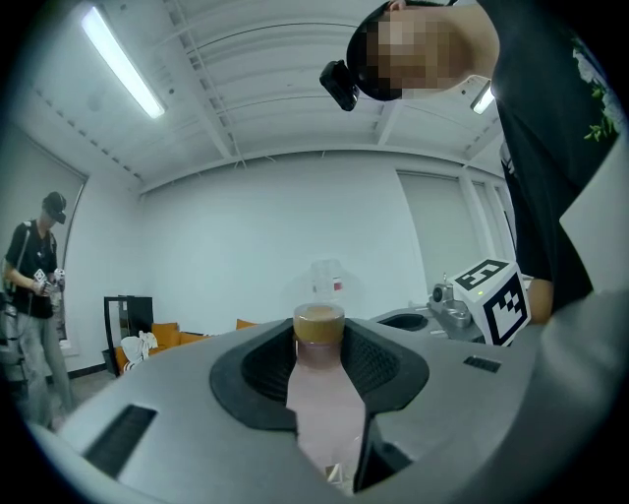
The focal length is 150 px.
Tell me how far into the scene the point at <216, 323> sits, measured from the camera. In feet, please. Just the number.
Answer: 4.6
ok so the point at <357, 249> and the container at pixel <320, 365>, which one is further away from the camera in this shot
Answer: point at <357, 249>
Find the depth of the point at <365, 254>. In feet, please. Just the number.
Answer: 5.2
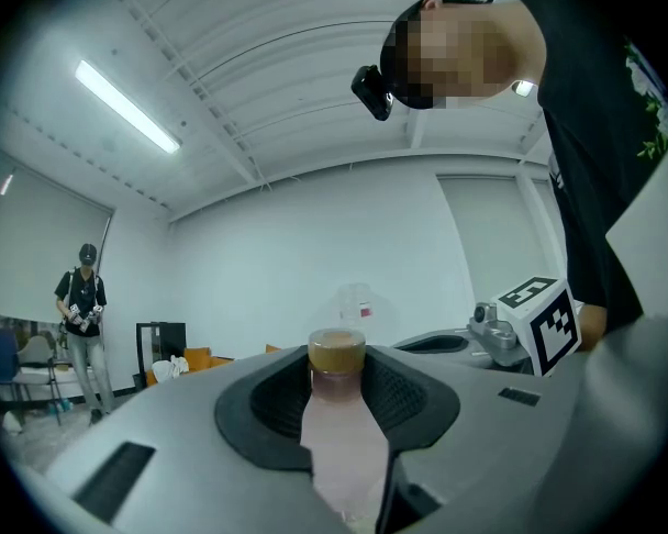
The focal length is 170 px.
Tell me how far into the scene the point at <305, 233> sits, measured from the camera. In feet, please. Just the number.
Answer: 6.0
Find the depth of the point at <453, 281>. In feet, please. Just the number.
Answer: 4.7
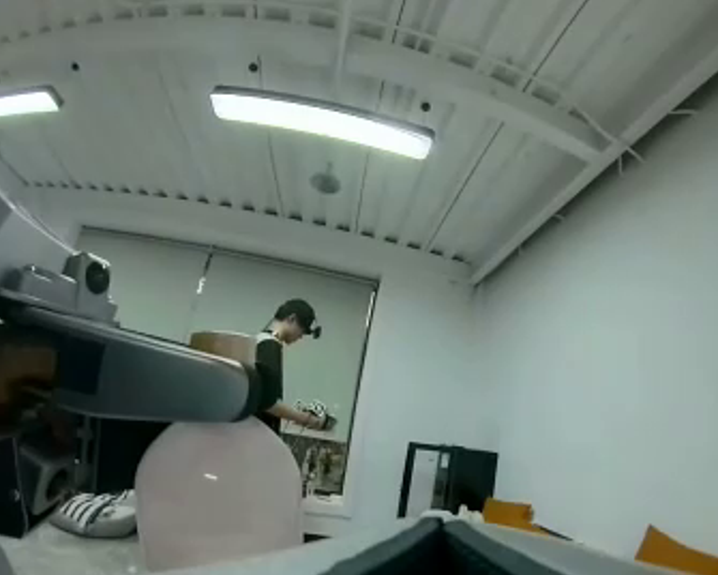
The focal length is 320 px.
Tell me how far into the scene the point at <153, 288> sits, measured from the camera. In feet, please. Just the number.
Answer: 11.3
Find the depth of the point at <440, 252>. In feet, please. Just the number.
Answer: 11.3
